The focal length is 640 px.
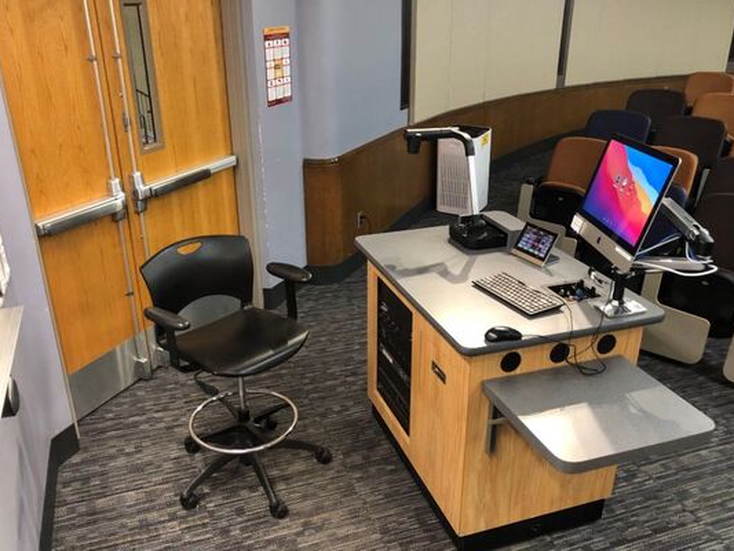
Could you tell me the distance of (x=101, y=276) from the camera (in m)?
2.95

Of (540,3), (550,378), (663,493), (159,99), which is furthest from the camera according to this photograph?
(540,3)

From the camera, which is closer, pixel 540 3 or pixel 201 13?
pixel 201 13

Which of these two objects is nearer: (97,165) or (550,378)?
(550,378)

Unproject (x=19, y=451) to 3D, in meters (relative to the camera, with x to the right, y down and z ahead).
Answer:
(-1.17, 0.59, 2.14)

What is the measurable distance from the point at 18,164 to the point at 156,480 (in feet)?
4.36

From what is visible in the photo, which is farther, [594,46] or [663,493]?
[594,46]

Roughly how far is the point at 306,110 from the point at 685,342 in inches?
99.4

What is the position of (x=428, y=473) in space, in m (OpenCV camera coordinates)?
(0.23, 0.73, 2.35)

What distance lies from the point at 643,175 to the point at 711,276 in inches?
54.1

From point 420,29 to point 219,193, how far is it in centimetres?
253

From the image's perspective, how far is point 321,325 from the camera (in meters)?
3.80

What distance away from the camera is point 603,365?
202cm

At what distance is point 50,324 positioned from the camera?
2551mm

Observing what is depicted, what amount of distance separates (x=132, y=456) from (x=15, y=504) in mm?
774

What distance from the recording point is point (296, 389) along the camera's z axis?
125 inches

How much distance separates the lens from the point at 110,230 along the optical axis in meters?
2.95

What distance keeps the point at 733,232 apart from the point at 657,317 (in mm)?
1459

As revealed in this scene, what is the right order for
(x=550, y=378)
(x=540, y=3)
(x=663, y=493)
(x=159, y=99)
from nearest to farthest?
(x=550, y=378), (x=663, y=493), (x=159, y=99), (x=540, y=3)

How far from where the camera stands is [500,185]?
658 centimetres

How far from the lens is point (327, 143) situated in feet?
13.3

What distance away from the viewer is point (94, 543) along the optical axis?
89.1 inches

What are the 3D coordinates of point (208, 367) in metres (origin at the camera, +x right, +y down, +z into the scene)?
(-0.58, 0.33, 2.32)
